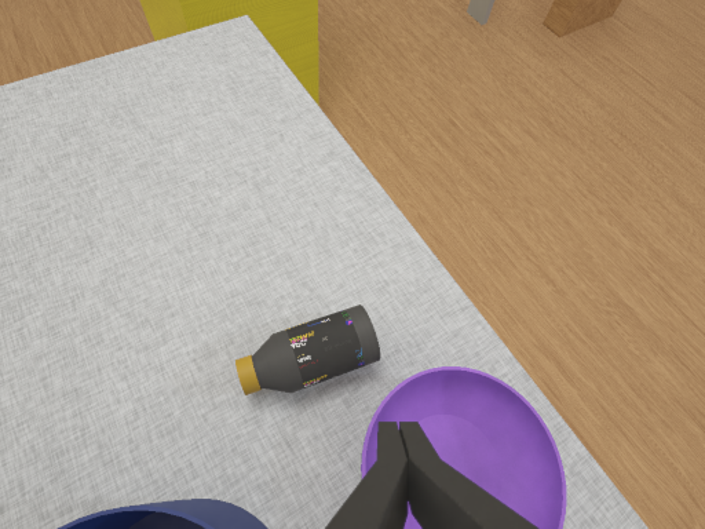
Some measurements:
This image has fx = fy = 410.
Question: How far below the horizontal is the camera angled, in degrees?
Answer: 62 deg

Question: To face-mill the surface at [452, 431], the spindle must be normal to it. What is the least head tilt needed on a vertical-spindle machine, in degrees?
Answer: 0 deg

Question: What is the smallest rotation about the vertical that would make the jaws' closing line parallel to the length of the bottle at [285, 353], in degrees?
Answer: 20 deg

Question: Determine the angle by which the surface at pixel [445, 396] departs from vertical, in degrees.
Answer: 52 deg

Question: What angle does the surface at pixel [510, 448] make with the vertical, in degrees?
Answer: 56 deg

